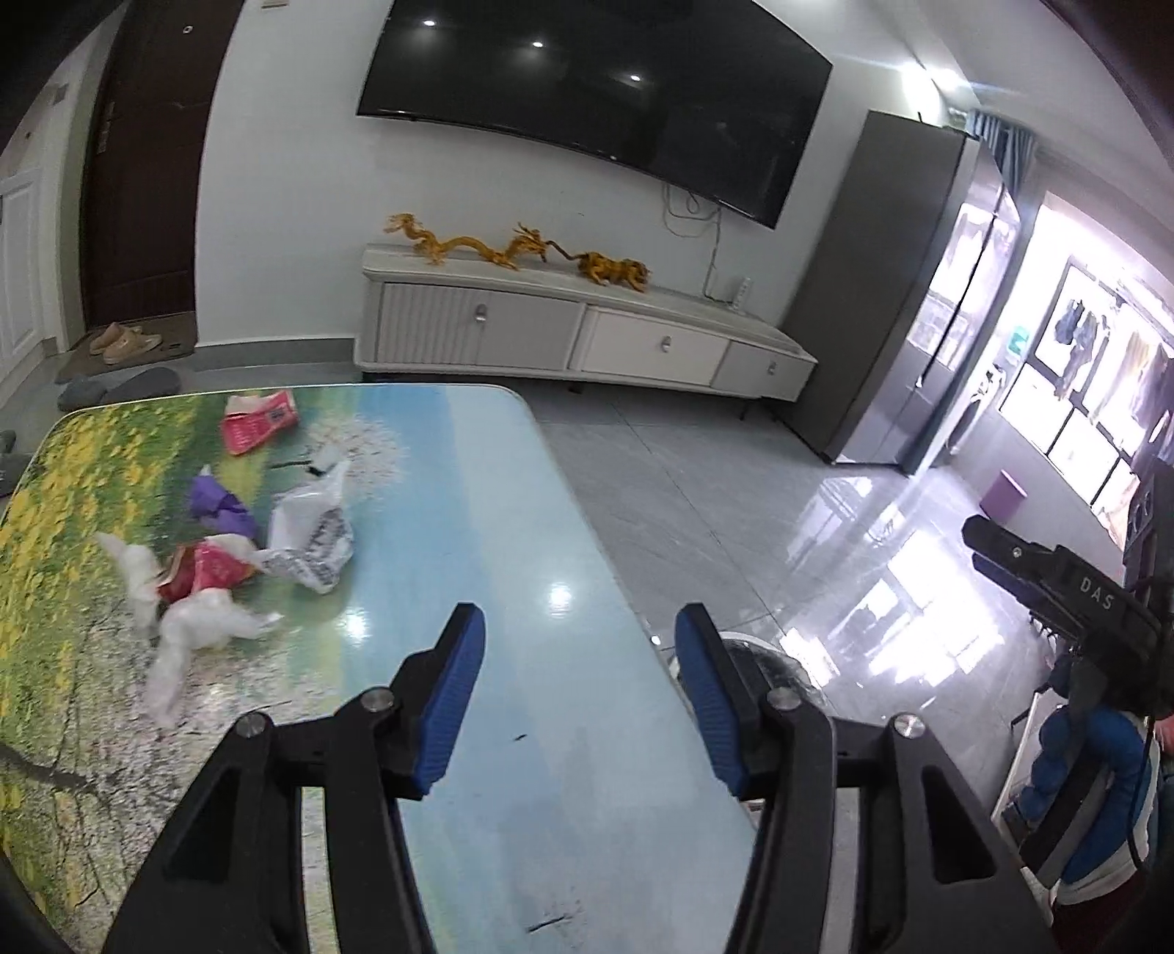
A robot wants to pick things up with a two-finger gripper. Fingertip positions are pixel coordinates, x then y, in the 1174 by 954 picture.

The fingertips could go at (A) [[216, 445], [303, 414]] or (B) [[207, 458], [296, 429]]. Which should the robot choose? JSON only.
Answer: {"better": "A", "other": "slips"}

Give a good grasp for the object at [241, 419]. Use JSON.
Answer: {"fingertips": [[215, 437], [302, 412]]}

